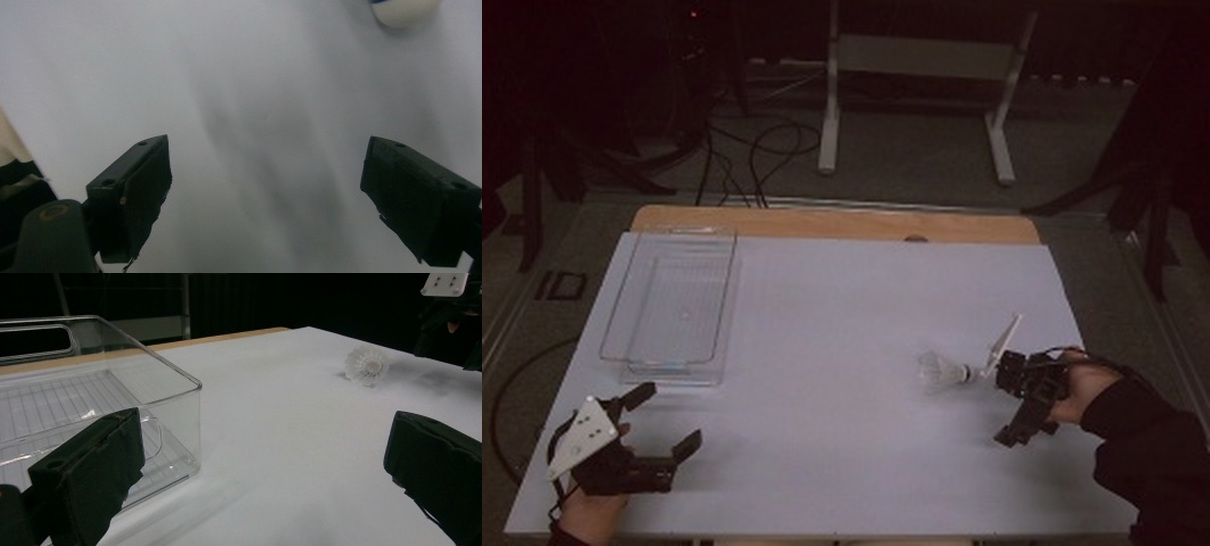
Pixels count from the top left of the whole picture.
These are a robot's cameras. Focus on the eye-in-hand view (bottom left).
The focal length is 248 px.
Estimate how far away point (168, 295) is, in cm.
142.0
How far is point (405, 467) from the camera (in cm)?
8.1
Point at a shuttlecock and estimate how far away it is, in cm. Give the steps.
Location: (367, 365)
Edges: (347, 357), (384, 372)
Apparent span = sqrt((384 - 347)^2 + (372 - 357)^2) = 40 px
True span ≈ 6.1 cm
Depth = focal length * true span / apparent span = 248 * 6.1 / 40 = 37.8 cm
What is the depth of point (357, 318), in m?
0.897
